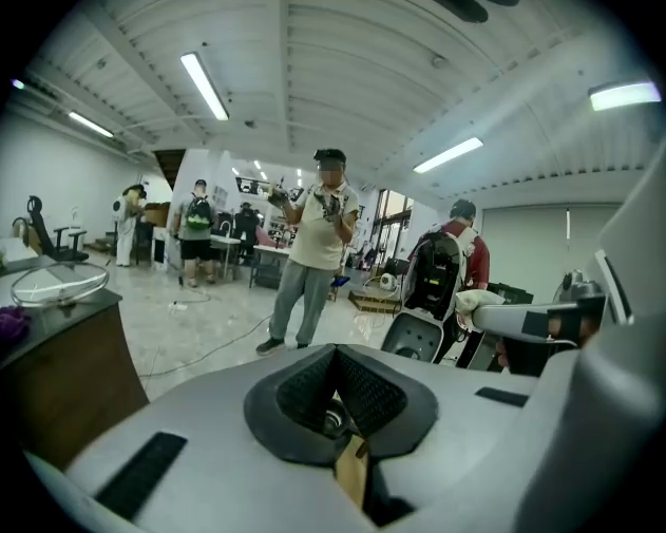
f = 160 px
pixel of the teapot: no teapot visible
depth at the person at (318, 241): 3.7 feet
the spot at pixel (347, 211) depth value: 3.5 feet
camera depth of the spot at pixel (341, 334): 6.1 feet
